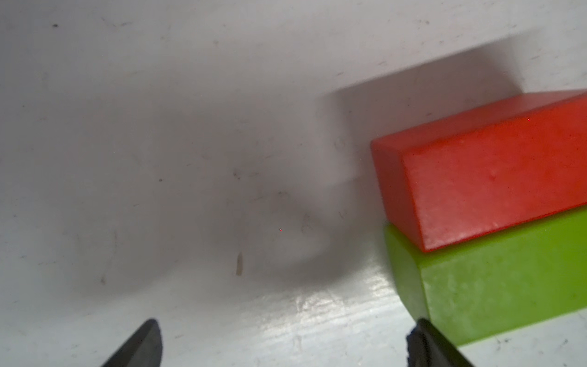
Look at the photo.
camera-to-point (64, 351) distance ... 12.3 cm
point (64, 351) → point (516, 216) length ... 16.4 cm
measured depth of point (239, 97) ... 10.7 cm
